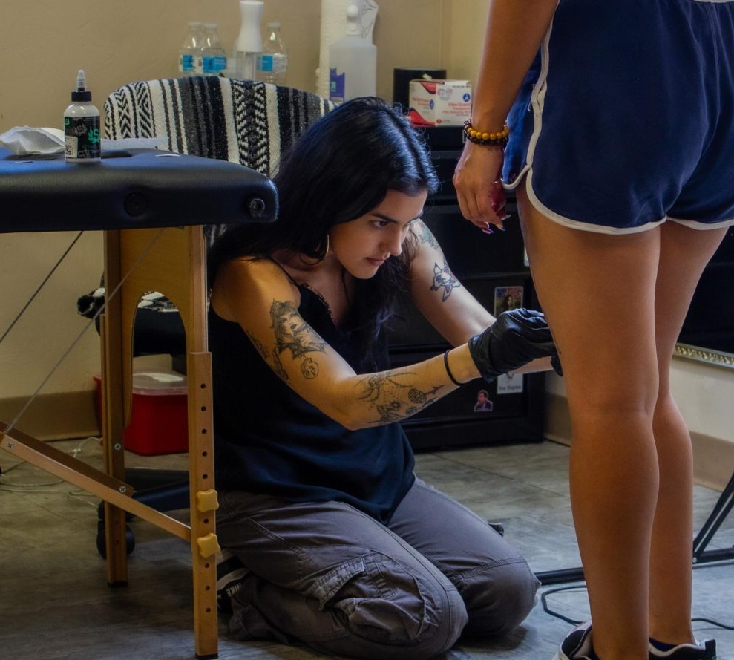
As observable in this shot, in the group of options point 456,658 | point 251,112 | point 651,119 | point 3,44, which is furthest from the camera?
point 3,44

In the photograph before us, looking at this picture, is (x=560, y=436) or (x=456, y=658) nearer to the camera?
(x=456, y=658)

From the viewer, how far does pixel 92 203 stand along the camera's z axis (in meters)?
2.90

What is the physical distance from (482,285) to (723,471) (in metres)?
0.90

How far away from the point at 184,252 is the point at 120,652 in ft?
1.84

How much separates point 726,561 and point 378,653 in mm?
1115

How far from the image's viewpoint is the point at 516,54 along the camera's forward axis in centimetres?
261

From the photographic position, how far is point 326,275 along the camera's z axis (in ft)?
12.0

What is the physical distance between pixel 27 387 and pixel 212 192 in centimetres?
291

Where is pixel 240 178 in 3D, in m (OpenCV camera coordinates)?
(-0.16, -0.19, 3.09)

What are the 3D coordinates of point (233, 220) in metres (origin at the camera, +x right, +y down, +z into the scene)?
(-0.17, -0.14, 3.09)

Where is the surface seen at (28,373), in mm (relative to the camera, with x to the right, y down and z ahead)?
(-798, 103, 5879)

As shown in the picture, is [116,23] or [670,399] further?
[116,23]

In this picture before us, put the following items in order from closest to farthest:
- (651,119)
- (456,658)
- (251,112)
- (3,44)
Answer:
(651,119) → (456,658) → (251,112) → (3,44)

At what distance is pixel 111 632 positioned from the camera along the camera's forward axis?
3539 millimetres

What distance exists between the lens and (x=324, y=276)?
364 cm

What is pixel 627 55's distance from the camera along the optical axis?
102 inches

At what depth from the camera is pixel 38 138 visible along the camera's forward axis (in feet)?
11.3

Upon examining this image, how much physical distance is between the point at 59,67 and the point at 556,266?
3.22 m

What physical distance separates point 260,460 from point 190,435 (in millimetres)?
314

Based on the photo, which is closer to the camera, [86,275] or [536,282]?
[536,282]

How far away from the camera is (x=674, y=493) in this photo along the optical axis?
9.77 feet

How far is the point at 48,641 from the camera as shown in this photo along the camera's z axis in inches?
137
